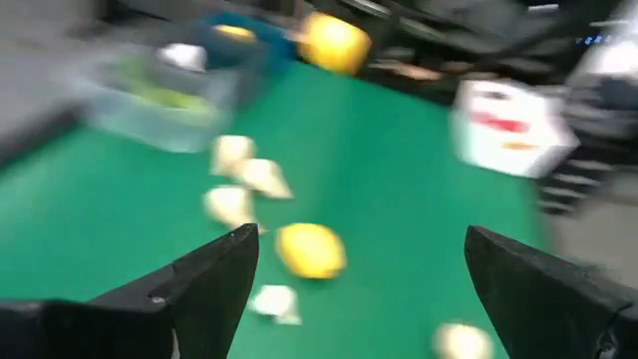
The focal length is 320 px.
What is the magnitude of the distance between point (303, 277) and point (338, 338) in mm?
76

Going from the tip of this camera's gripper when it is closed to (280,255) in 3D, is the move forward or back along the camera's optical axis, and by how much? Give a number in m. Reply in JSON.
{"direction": "forward", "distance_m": 0.277}

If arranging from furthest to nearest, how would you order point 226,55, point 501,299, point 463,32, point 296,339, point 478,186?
point 463,32 > point 226,55 > point 478,186 > point 296,339 > point 501,299

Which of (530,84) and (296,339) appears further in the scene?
(530,84)

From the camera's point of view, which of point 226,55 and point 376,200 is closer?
point 376,200

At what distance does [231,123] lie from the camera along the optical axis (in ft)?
1.83

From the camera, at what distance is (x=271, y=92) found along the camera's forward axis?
2.155 feet

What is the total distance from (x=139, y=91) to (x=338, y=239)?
0.35 metres

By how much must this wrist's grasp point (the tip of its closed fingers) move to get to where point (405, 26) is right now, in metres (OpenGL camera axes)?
(0.074, 0.176, -0.212)

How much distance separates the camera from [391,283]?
1.260 feet

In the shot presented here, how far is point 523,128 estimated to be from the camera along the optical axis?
0.62 metres

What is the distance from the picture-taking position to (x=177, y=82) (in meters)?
0.54

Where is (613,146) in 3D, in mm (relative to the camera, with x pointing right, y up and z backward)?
(655, 83, -718)

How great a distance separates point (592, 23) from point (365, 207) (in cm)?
55.4

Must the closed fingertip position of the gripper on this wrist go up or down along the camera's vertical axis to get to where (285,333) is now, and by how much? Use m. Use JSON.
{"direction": "down", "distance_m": 0.131}

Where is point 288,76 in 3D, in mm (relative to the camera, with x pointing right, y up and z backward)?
(-74, 238, -719)

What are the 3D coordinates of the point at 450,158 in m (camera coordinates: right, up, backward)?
(0.236, 0.046, -0.592)

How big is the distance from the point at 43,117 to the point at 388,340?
1.870ft

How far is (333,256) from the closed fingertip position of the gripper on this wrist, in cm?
26.0

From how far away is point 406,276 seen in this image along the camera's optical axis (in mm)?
394

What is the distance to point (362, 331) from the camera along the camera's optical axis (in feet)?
1.10

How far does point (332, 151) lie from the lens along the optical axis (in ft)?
1.81

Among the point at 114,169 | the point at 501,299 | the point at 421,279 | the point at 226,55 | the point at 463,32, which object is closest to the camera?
the point at 501,299

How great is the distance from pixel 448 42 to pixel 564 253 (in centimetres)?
70.0

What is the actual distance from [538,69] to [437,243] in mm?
497

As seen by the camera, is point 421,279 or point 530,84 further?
point 530,84

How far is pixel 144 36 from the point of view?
22.54 inches
